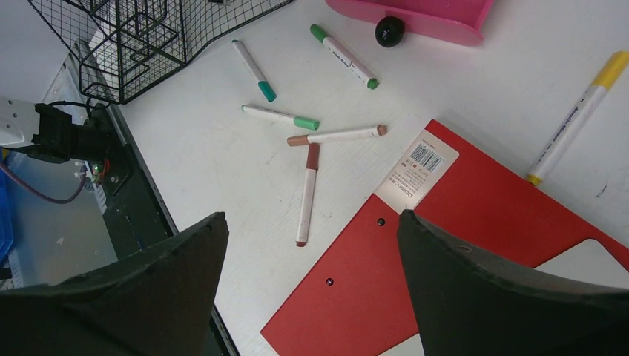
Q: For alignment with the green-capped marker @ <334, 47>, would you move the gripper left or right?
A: Right.
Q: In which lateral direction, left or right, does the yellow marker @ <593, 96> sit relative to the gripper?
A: Right.
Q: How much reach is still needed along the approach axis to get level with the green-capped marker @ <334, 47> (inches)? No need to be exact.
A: 11 in.
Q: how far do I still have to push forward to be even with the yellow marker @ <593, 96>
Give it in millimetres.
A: 137 mm.
